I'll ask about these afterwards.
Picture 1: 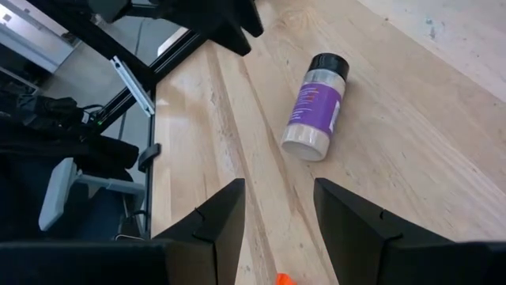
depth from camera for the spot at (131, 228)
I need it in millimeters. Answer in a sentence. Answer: In camera coordinates, the spot at (131, 228) has a depth of 373 millimeters.
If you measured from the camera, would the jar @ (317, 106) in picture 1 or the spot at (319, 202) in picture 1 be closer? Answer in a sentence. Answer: Comparing how far the jar @ (317, 106) in picture 1 and the spot at (319, 202) in picture 1 are from the camera, the nearer is the spot at (319, 202) in picture 1.
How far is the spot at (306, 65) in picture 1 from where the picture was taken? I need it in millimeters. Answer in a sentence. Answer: From where the picture was taken, the spot at (306, 65) in picture 1 is about 354 millimeters away.
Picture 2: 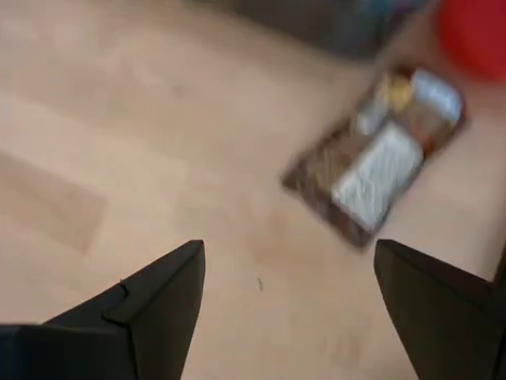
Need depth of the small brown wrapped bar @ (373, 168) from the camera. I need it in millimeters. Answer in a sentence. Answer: Looking through the camera, the small brown wrapped bar @ (373, 168) is about 239 millimeters away.
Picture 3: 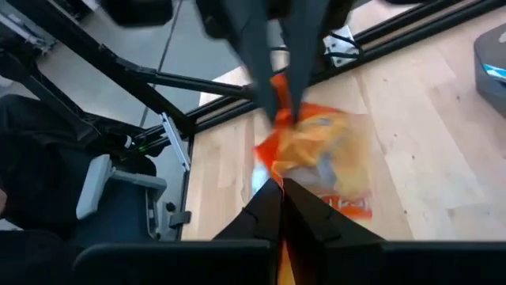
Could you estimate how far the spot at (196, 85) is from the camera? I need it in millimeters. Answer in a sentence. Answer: The camera sees the spot at (196, 85) at a depth of 554 millimeters.
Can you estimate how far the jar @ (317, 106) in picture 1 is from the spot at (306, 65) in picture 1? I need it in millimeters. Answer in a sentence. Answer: The jar @ (317, 106) in picture 1 lies at a distance from the spot at (306, 65) in picture 1 of about 126 millimeters.
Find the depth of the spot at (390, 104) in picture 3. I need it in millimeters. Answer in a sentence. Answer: The spot at (390, 104) in picture 3 lies at roughly 440 millimeters from the camera.
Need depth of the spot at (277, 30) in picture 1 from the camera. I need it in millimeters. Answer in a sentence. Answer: The camera sees the spot at (277, 30) in picture 1 at a depth of 435 millimeters.
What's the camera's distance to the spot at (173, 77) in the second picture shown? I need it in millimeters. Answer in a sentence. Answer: The camera sees the spot at (173, 77) in the second picture shown at a depth of 278 millimeters.
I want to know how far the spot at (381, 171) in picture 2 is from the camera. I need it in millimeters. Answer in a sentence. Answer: Seen from the camera, the spot at (381, 171) in picture 2 lies at a depth of 238 millimeters.
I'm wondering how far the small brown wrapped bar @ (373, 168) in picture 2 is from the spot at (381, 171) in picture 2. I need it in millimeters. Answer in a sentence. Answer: Going straight from the spot at (381, 171) in picture 2 to the small brown wrapped bar @ (373, 168) in picture 2 covers 5 millimeters.
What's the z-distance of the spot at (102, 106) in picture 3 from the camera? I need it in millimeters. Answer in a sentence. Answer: The distance from the camera to the spot at (102, 106) in picture 3 is 2747 millimeters.
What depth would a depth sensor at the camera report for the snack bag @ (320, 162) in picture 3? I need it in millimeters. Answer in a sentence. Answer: The camera sees the snack bag @ (320, 162) in picture 3 at a depth of 110 millimeters.
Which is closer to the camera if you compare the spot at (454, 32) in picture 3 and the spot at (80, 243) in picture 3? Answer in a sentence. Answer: Between the spot at (80, 243) in picture 3 and the spot at (454, 32) in picture 3, the nearer to the camera turns out to be the spot at (454, 32) in picture 3.
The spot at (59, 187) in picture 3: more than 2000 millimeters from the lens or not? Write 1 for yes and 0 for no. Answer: 0
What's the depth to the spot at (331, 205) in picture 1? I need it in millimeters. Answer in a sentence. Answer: The distance between the camera and the spot at (331, 205) in picture 1 comes out to 86 millimeters.
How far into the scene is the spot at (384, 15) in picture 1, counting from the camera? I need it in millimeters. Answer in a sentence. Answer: The depth at the spot at (384, 15) in picture 1 is 314 millimeters.
